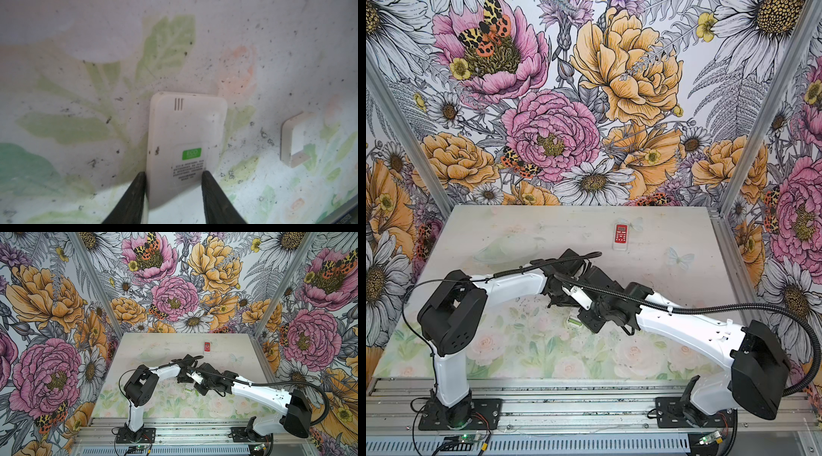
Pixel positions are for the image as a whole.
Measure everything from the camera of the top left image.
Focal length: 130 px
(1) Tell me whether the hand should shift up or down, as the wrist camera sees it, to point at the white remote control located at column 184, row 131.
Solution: up
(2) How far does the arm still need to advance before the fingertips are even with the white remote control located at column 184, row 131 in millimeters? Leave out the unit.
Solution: 6
